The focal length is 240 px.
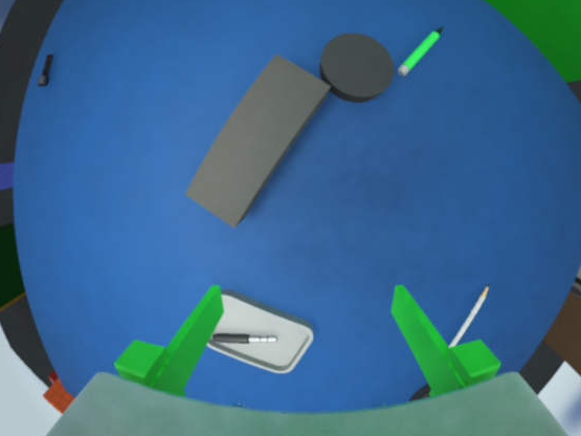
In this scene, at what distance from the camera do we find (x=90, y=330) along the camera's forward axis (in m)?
0.259

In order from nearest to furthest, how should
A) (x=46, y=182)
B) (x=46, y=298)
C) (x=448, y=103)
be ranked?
(x=448, y=103), (x=46, y=182), (x=46, y=298)

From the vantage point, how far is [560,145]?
0.164 meters

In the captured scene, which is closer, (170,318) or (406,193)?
(406,193)

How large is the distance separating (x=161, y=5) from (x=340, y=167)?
26.4cm

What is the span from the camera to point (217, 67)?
17.8 cm

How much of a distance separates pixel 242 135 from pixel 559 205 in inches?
16.36

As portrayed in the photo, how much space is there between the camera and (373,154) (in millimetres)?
190

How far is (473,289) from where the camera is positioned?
21.4 centimetres

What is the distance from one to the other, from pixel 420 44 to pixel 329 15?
0.090 metres

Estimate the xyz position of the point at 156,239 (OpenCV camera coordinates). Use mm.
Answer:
(-135, 21, 216)

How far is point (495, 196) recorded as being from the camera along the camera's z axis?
0.189 m

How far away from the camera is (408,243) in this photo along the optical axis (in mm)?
205

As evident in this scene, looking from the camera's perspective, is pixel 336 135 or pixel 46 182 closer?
pixel 336 135

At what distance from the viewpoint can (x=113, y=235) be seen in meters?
0.218

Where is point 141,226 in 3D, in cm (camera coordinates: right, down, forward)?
(-15.3, 0.8, 21.4)

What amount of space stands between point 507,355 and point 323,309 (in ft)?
1.213
